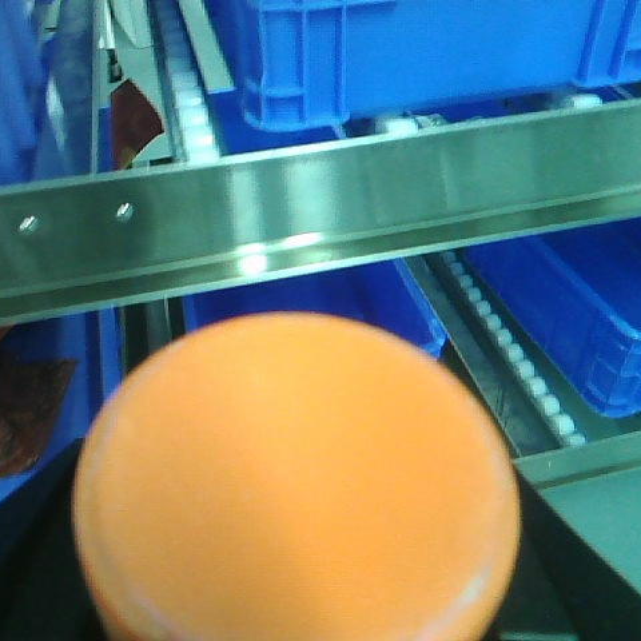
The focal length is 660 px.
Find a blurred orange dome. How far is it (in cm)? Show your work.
Position in the image: (297, 481)
Endpoints: (75, 476), (514, 476)
Span in pixels = 514 - 75 = 439 px
True span ≈ 5.6 cm
Depth = focal length · true span / span in pixels = 660 · 5.6 / 439 = 8.4 cm
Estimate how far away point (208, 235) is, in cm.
46.9
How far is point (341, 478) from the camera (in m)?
0.08
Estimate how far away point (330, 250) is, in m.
0.51
